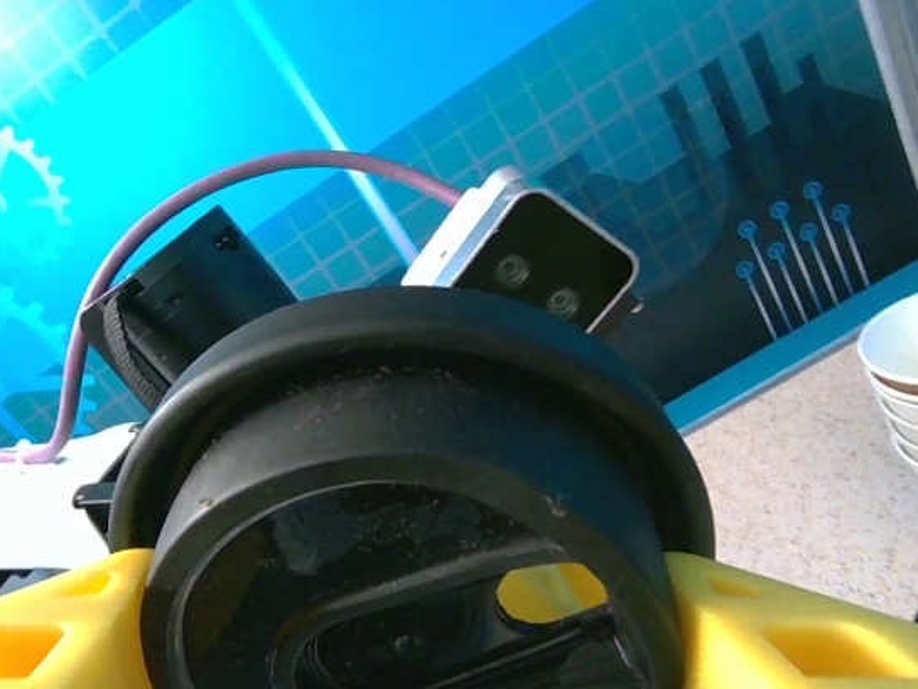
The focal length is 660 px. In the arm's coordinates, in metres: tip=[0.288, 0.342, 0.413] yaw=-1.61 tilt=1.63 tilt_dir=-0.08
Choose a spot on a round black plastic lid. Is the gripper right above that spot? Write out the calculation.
Round black plastic lid: at (399, 439)
Where the gripper would land: (410, 590)
Offset right in the image ≈ 0.014 m
Offset up in the image ≈ -0.012 m, ignoring height (the point only appears above the landing spot because of the viewpoint)
Image right, in the arm's axes = (cos(yaw), sin(yaw)) = (cos(-1.61), sin(-1.61)) = (-0.039, -0.999)
Image up, in the arm's axes = (-sin(yaw), cos(yaw)) = (0.999, -0.039)
Move = offset right × image right + offset up × image up = 0.014 × (-0.039, -0.999) + (-0.012) × (0.999, -0.039) = (-0.013, -0.014) m
New position = tip + move = (0.288, 0.342) + (-0.013, -0.014) = (0.275, 0.328) m
Length of the move = √((-0.013)² + (-0.014)²) = 0.019 m
Lined up (within 0.02 m)? 0.019 < 0.02, so yes
